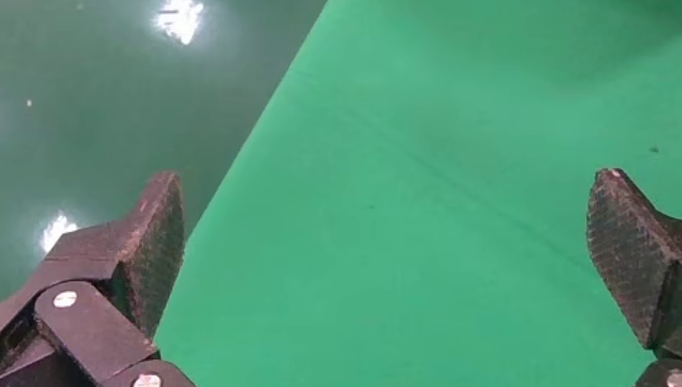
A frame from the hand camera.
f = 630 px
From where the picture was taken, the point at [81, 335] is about 10 centimeters away.
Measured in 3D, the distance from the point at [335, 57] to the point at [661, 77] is 18 centimeters.
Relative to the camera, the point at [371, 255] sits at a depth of 35 centimeters.
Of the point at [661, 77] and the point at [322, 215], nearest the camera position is the point at [661, 77].
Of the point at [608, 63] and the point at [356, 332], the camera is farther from the point at [356, 332].
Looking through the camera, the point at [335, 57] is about 38 centimeters away.
